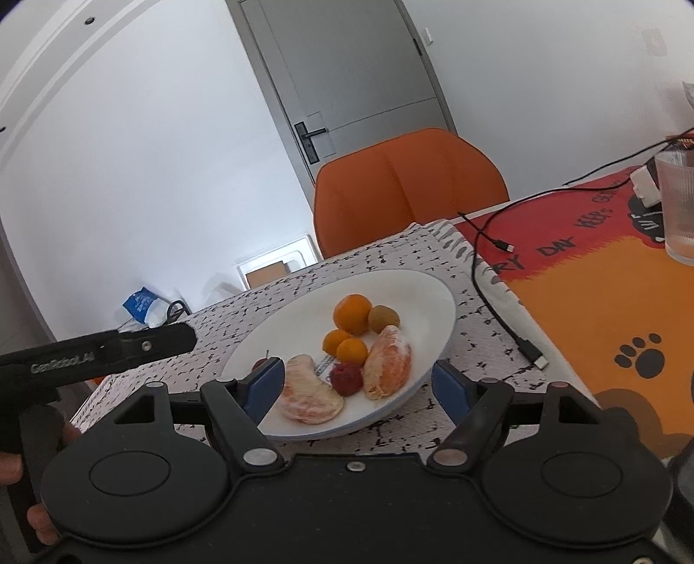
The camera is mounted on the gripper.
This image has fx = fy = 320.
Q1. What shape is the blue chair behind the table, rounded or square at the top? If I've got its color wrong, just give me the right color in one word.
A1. Orange

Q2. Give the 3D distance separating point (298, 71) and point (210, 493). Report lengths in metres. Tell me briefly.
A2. Between point (298, 71) and point (210, 493), the distance is 1.802 meters.

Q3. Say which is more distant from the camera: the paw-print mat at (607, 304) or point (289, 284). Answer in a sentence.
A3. Comparing point (289, 284) and the paw-print mat at (607, 304), the more distant object is point (289, 284).

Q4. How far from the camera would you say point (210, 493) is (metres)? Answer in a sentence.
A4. As far as I can tell, point (210, 493) is 0.043 meters from the camera.

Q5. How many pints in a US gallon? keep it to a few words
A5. 8 pints

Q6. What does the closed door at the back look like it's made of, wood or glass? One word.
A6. Wood

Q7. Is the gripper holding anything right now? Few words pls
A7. No, the jaws are empty

